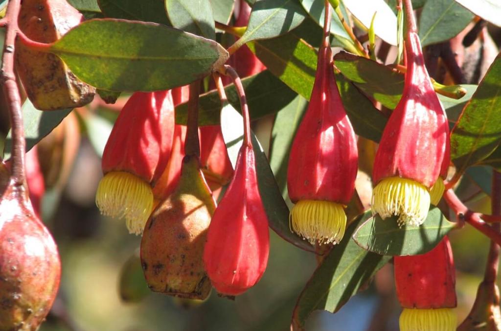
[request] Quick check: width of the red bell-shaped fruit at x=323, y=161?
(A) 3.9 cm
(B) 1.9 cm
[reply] B
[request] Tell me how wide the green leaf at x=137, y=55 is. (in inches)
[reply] 0.7 in
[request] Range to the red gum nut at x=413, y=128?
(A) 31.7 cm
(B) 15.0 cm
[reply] A
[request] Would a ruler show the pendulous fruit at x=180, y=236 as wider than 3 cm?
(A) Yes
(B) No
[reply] B
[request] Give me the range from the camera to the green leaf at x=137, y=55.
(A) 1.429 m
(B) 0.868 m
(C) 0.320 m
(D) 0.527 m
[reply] C
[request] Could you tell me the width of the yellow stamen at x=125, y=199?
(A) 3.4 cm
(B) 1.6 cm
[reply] B
